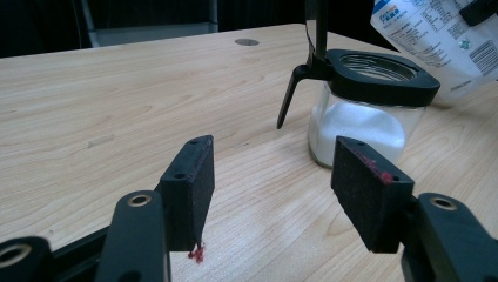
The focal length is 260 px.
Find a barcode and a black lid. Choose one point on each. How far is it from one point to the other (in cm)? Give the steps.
Barcode: at (484, 54), depth ≈ 27.7 cm
Black lid: at (377, 79), depth ≈ 17.0 cm
Difference across the image ≈ 17.9 cm
Depth difference = 27.7 − 17.0 = 10.7 cm
Distance = √(difference across the image² + depth difference²) = √(17.9² + 10.7²) = 20.9 cm
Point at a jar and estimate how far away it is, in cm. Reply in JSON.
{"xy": [377, 94], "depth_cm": 17.0}
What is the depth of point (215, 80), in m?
0.349
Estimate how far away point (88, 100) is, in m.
0.283
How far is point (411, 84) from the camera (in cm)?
16.9
